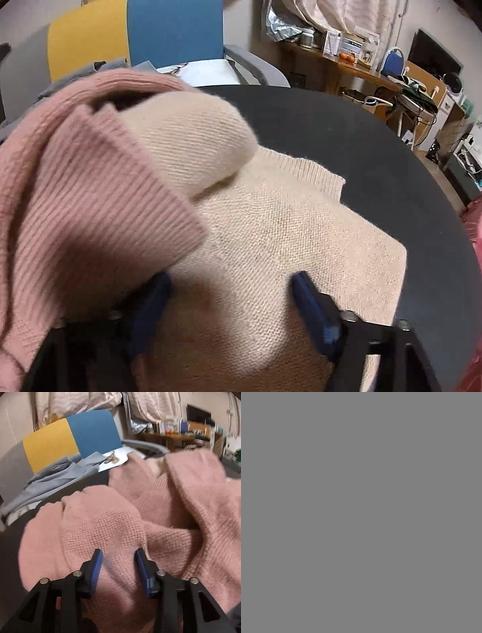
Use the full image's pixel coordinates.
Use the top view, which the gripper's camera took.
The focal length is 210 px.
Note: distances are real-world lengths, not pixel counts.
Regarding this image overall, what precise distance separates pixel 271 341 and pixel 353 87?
1.208 metres

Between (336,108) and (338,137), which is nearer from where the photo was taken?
(338,137)

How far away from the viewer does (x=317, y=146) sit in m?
0.255

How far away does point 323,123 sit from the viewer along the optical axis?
301 mm

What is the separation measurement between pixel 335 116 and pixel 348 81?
31.53 inches

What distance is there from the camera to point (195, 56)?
2.443ft

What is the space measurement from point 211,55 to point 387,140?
0.795 meters

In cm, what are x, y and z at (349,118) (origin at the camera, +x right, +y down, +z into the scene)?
(21.0, -15.4, 33.9)

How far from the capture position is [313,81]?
100.1cm

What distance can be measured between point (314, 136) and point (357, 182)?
0.092 meters

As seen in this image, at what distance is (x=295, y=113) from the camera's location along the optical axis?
31.3 centimetres

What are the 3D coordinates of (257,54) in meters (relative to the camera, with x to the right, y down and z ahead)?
(0.111, -0.847, 1.011)

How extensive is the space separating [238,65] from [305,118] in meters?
0.541

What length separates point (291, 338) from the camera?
0.285ft

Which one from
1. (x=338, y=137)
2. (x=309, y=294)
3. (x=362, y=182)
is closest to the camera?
(x=309, y=294)

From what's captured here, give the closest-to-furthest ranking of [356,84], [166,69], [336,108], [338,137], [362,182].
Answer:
[362,182] → [338,137] → [336,108] → [166,69] → [356,84]

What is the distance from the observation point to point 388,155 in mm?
273

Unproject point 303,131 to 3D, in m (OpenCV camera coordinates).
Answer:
(0.089, -0.093, 0.276)

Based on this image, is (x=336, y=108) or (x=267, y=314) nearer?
(x=267, y=314)

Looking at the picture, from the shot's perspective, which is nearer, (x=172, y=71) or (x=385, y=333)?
(x=385, y=333)

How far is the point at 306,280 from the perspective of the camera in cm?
9.8

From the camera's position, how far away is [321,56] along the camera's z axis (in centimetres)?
76.9

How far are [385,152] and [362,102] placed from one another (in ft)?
2.578
